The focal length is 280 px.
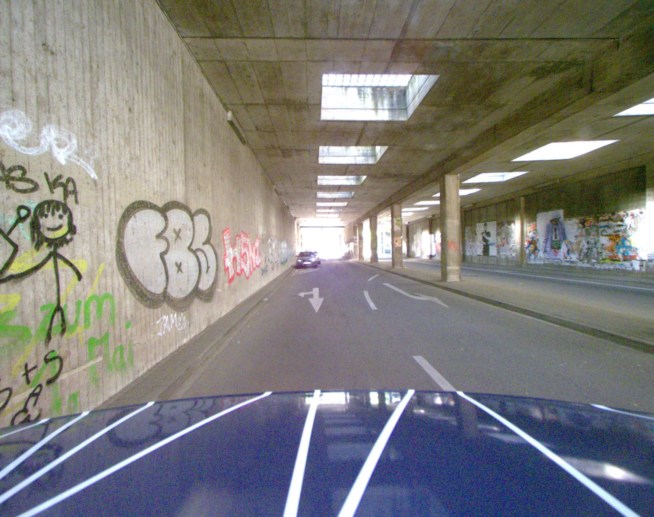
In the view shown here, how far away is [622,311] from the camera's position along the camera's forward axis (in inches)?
267

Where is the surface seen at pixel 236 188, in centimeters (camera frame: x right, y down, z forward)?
(-251, -192, 744)

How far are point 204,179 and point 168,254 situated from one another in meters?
1.98

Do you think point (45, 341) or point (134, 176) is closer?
point (45, 341)

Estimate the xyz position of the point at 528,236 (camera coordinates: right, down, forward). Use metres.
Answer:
(12.59, -1.38, 17.85)

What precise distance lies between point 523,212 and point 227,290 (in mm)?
18984

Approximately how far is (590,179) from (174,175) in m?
17.7

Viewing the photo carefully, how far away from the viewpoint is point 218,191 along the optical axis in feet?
20.0

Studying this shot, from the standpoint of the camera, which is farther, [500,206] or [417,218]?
[417,218]

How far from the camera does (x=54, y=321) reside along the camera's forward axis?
219cm

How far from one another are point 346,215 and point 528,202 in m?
15.0

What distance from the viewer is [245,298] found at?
824cm

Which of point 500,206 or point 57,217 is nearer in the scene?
point 57,217

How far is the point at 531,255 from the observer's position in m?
17.6

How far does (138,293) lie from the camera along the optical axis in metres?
3.27

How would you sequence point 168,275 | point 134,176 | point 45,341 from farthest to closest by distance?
1. point 168,275
2. point 134,176
3. point 45,341

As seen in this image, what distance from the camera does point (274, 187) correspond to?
14420 millimetres

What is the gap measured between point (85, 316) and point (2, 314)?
69 centimetres

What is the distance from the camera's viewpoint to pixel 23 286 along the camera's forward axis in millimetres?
1935

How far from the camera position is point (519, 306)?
6977mm

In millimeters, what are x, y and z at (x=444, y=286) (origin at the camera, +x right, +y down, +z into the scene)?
(4310, 1019, 10437)

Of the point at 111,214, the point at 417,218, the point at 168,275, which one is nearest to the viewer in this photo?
the point at 111,214

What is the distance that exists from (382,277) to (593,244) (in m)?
10.1
